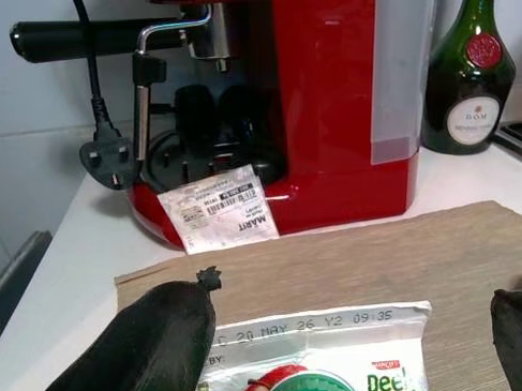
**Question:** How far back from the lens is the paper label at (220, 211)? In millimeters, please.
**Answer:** 339 millimeters

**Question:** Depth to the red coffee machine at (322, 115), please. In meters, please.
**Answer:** 0.325 meters

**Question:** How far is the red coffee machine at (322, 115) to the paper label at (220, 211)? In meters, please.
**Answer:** 0.106 meters

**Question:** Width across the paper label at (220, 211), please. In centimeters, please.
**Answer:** 7.3 centimeters

